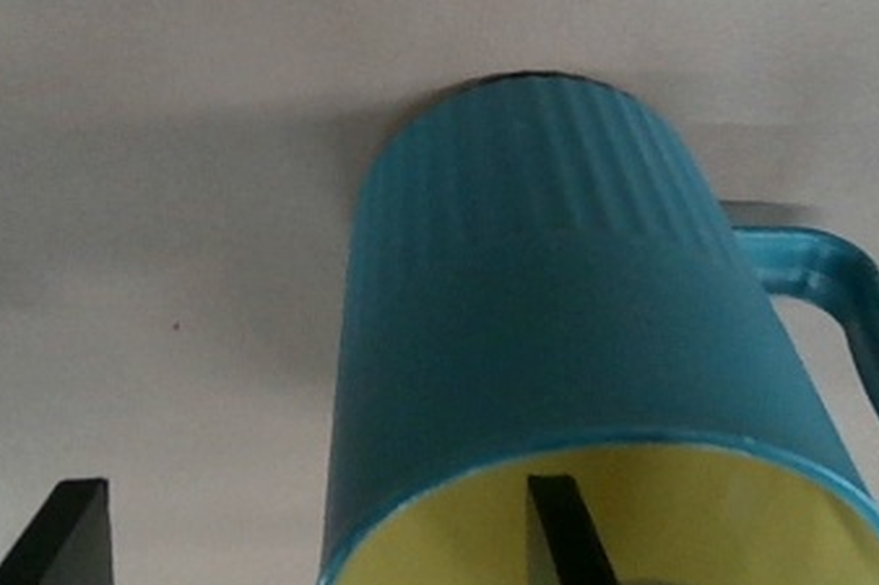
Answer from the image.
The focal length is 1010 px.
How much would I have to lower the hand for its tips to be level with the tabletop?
7.0 centimetres
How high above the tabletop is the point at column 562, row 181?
3.7 centimetres
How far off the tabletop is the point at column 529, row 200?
4.2 centimetres
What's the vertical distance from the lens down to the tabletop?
17.7 centimetres
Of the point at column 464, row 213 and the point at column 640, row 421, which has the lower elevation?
The point at column 464, row 213
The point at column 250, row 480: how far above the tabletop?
0.0 centimetres
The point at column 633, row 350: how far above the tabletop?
7.9 centimetres
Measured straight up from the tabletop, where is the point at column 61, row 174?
0.0 centimetres
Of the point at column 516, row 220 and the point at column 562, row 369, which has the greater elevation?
The point at column 562, row 369
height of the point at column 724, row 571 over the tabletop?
7.1 centimetres
